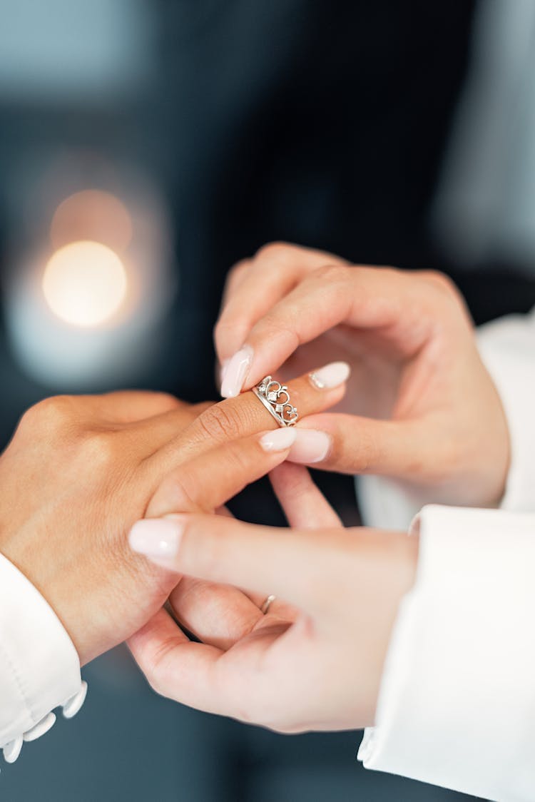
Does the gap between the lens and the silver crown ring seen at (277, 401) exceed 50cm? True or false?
false
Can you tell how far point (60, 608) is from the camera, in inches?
12.8in
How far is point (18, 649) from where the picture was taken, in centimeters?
31.9cm
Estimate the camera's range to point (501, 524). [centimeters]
29.0cm
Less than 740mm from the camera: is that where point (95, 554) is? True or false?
true
